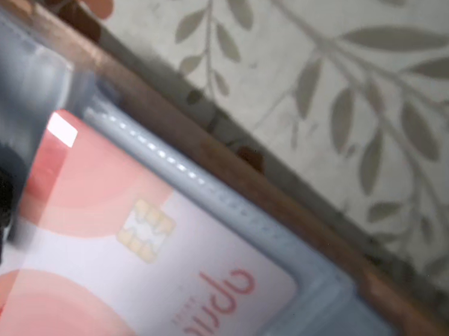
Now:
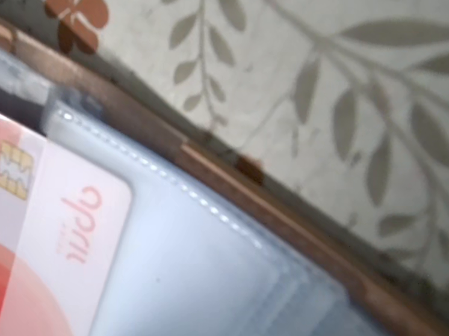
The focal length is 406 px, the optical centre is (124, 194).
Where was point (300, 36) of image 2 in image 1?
[304, 37]
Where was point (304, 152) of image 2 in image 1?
[303, 144]
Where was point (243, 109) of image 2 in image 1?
[246, 103]
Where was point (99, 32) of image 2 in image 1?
[103, 22]
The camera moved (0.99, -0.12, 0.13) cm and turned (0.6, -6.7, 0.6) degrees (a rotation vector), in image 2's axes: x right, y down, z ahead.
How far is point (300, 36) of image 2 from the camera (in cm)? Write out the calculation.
Match in image 1: (304, 37)
Lens distortion: small, but non-square pixels can throw off triangulation
Depth ~ 6.0 cm
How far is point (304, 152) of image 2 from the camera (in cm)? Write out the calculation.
Match in image 1: (303, 144)
Lens distortion: small
Without the rotation = (303, 144) rotated by (-0.6, 6.7, -0.6) degrees = (362, 143)
Disparity in x = 362 - 304 = 58 px
Pixels from centre = 362 - 124 = 238 px
Depth = (focal length * move right - pixels from centre * move ahead) / disparity = (406 * 0.99 - 238 * 0.13) / 58 = (401.94 - 30.94) / 58 = 371 / 58 = 6.4 cm
